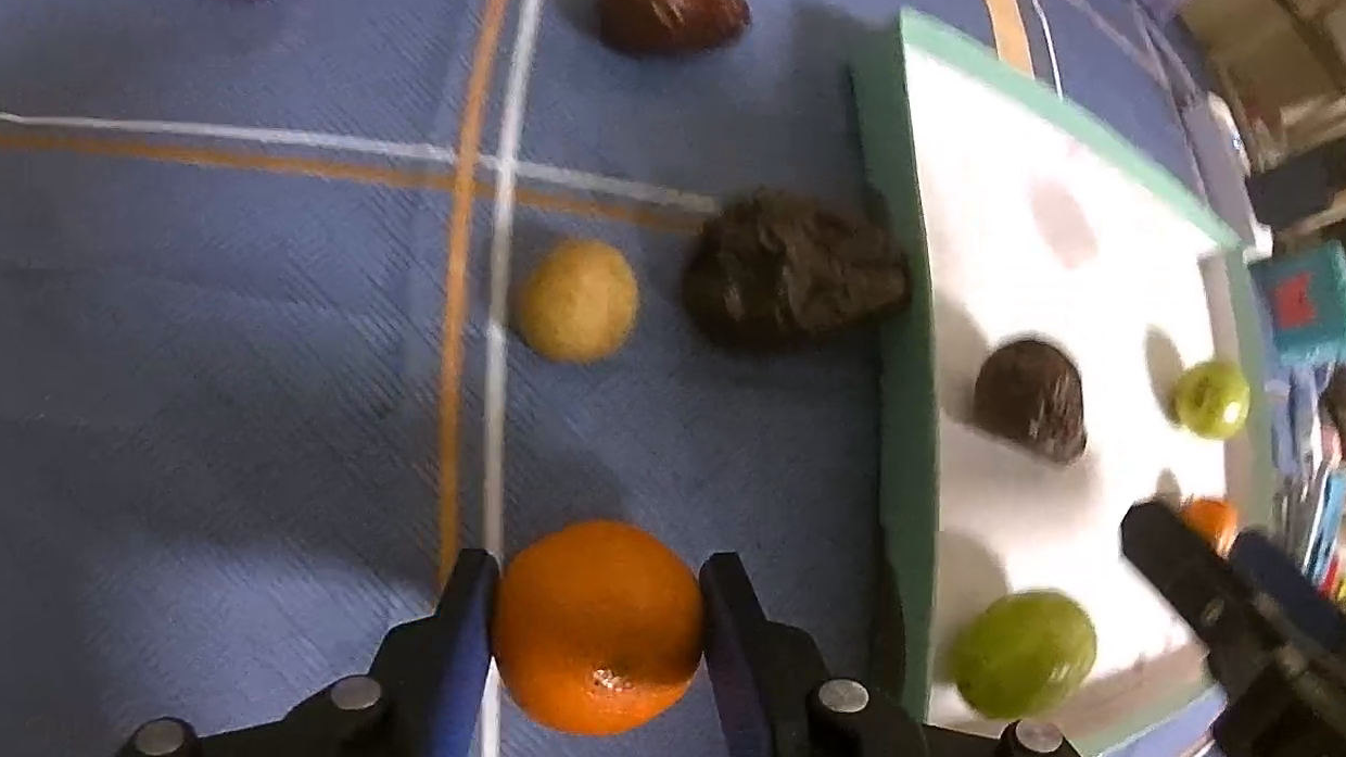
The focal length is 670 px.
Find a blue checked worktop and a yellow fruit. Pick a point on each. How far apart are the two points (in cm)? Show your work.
Blue checked worktop: pixel (91, 335), depth ≈ 11.9 cm
Yellow fruit: pixel (581, 315), depth ≈ 13.2 cm
Difference across the image ≈ 11.0 cm
Depth difference = 13.2 - 11.9 = 1.3 cm
Total distance = √(difference across the image² + depth difference²) = √(11.0² + 1.3²) = 11.1 cm
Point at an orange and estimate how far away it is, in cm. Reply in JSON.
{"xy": [597, 628], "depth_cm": 9.8}
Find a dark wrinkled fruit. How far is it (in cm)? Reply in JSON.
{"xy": [792, 282], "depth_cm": 13.8}
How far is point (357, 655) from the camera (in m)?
0.125
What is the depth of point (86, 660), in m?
0.106
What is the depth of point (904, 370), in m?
0.154
